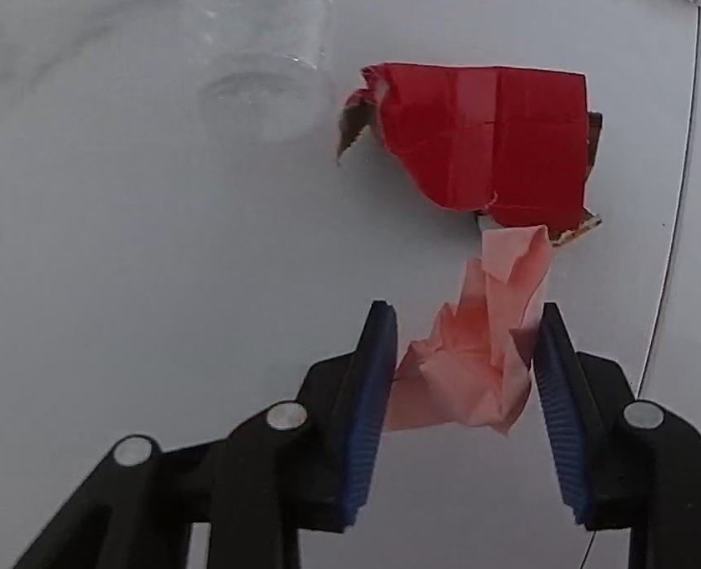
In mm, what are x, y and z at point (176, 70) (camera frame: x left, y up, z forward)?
(81, 89, 204)

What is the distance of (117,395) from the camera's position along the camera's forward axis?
17.4 centimetres

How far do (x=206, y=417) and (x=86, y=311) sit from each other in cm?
6.1

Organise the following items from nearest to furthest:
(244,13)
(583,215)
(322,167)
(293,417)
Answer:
1. (293,417)
2. (244,13)
3. (583,215)
4. (322,167)

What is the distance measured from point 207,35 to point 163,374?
0.382 feet

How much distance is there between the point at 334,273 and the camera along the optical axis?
0.618 ft

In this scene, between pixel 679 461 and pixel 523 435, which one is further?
pixel 523 435

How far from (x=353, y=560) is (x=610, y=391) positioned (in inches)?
4.91

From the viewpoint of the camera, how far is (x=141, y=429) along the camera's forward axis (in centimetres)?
17.2

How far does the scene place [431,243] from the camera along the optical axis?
19.3 centimetres

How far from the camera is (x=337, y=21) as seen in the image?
0.214 metres

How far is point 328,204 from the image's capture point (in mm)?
194

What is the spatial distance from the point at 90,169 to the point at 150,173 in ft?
0.095

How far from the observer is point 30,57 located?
0.661 ft

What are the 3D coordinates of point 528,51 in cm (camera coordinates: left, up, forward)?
(-8.3, 11.1, 21.6)

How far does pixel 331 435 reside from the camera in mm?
81

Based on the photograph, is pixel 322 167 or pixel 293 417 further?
pixel 322 167

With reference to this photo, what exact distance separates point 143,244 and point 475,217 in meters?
0.130

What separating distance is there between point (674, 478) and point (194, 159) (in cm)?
18.9

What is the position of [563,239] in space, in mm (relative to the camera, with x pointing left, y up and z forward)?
(-78, 16, 177)

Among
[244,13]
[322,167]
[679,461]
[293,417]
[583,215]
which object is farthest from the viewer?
[322,167]

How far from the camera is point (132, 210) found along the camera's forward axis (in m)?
0.189

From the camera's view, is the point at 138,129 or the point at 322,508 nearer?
the point at 322,508
